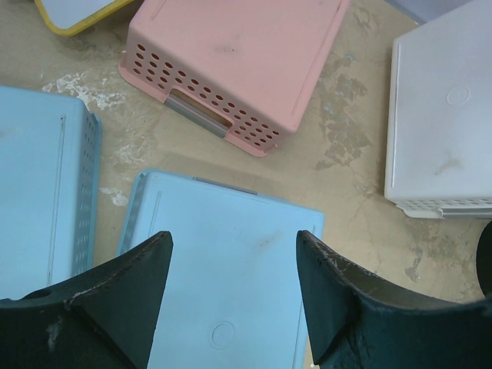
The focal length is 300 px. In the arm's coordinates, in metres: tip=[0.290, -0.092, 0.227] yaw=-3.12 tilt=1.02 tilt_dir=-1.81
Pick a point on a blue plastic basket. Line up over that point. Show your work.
Blue plastic basket: pixel (50, 134)
Where the gripper would land: (182, 232)
Gap right in the picture ≈ -0.106 m
Gap up in the picture ≈ 0.076 m
Picture right, in the arm's axes = (cos(yaw), sin(yaw)) = (cos(-3.12), sin(-3.12)) = (-1.000, -0.022)
Picture up, in the arm's axes = (-sin(yaw), cos(yaw)) = (0.022, -1.000)
Move = gap right × picture right + gap up × picture up = -0.106 × (-1.000, -0.022) + 0.076 × (0.022, -1.000) = (0.108, -0.074) m
Goal = tip + move = (0.290, -0.092) + (0.108, -0.074) = (0.398, -0.166) m
Distance to move = √(0.108² + (-0.074)²) = 0.131 m
Already lined up (within 0.02 m)? 0.131 ≥ 0.02, so no
